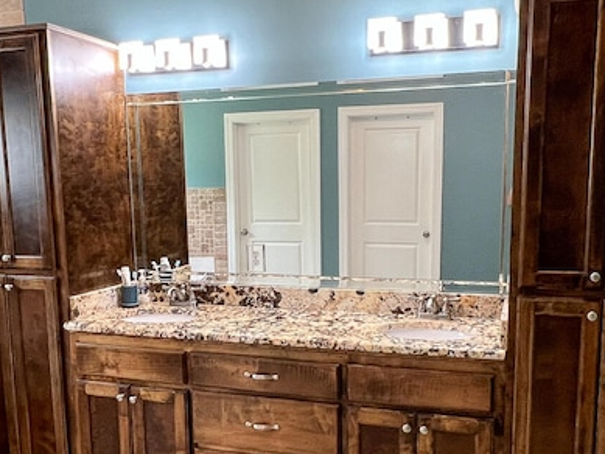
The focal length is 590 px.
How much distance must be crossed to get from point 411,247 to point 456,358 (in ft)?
2.09

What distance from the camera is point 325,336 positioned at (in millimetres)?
2177

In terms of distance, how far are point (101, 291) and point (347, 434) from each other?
1322 millimetres

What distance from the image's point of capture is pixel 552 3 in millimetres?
1842

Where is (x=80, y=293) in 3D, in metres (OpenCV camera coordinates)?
(-0.96, 0.29, 2.62)

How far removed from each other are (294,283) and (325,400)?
680 mm

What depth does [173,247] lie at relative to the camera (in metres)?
2.92

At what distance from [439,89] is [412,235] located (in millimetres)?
606

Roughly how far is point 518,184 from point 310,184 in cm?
99

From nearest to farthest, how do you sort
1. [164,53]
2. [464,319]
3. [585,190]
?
[585,190], [464,319], [164,53]

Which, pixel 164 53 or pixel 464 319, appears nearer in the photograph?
pixel 464 319

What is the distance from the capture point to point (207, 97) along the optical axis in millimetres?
2801

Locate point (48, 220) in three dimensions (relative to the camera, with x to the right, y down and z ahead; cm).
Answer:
(-105, -2, 253)

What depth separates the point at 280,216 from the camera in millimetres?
2709

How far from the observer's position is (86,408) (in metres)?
2.54

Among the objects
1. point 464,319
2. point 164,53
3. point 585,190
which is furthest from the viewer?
point 164,53

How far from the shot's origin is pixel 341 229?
2616mm

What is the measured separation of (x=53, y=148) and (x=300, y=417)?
4.86ft

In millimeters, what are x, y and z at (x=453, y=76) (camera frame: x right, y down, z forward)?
(611, -602, 2426)

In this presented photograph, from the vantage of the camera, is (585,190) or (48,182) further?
(48,182)

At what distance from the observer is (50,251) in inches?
100

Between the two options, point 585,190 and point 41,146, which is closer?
point 585,190

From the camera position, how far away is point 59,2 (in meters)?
3.10
